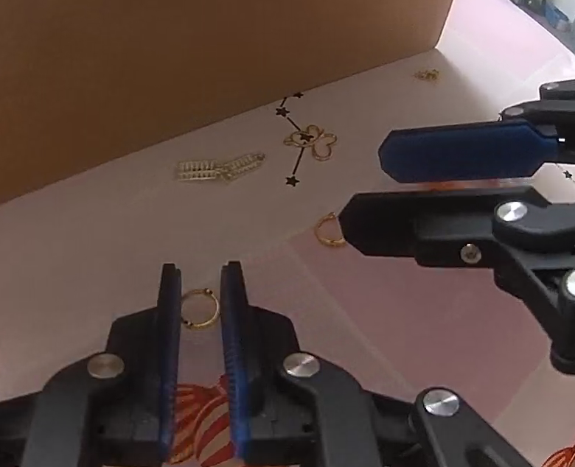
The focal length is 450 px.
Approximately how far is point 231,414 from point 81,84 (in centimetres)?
10.4

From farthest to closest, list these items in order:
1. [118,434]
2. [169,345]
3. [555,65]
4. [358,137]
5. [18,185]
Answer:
[555,65]
[358,137]
[18,185]
[169,345]
[118,434]

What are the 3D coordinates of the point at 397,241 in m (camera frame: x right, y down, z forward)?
(0.029, 0.003, 0.115)

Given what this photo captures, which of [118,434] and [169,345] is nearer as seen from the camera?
[118,434]

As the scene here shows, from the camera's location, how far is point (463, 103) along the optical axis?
0.22m

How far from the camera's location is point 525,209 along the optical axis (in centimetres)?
9.0

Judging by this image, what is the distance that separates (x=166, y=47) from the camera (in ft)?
0.43

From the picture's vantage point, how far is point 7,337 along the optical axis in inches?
4.57

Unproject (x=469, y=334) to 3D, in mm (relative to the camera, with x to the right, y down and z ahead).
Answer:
(63, 35, 144)

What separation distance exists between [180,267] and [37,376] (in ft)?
0.19

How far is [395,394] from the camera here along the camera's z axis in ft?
0.42

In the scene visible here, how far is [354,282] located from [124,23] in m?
0.11

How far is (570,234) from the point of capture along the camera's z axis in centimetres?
7.9

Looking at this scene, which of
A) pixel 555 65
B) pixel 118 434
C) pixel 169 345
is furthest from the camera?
pixel 555 65

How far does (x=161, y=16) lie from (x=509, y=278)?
4.62 inches

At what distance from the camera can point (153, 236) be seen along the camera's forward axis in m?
0.15

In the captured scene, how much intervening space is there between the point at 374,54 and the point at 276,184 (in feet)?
0.31

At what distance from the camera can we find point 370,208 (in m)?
0.11

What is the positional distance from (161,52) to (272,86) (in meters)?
0.06

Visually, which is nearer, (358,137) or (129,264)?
(129,264)

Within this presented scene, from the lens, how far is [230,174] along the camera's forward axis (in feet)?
0.54

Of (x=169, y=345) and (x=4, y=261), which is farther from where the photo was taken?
(x=4, y=261)

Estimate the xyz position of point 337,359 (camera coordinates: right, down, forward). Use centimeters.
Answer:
(1.6, 3.8, 13.3)
